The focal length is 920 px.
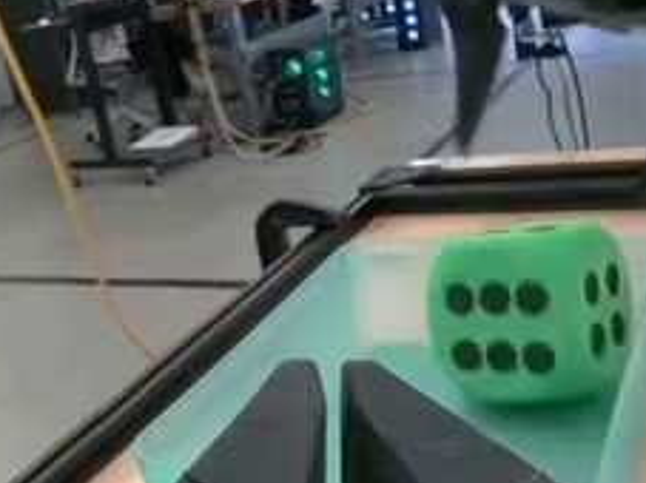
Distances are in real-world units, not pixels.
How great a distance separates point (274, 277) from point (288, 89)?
4.197 meters

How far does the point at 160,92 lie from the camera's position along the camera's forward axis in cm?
482.8

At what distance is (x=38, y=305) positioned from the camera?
10.355 feet

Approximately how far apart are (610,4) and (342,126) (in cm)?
450.1

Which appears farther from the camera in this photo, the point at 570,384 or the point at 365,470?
the point at 570,384

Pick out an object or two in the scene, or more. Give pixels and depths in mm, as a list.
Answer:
- mat (556, 447): 456 mm
- green die (536, 305): 459 mm

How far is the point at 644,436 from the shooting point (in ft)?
1.485

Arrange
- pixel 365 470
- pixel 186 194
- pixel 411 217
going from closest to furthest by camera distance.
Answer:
pixel 365 470, pixel 411 217, pixel 186 194

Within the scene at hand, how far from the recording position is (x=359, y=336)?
1.957ft

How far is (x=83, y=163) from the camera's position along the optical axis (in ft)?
15.774

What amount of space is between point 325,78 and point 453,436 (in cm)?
482.5

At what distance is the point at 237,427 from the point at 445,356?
0.416 m

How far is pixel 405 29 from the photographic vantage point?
18.535 feet

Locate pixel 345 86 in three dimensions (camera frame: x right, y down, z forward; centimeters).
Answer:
(12.3, -91.8, 548.6)

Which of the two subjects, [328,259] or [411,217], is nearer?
[328,259]

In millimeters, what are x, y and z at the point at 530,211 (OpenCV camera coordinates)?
(170, -25, 781)

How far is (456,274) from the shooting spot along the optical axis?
47.7 cm

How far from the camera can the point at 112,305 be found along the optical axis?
9.572 ft
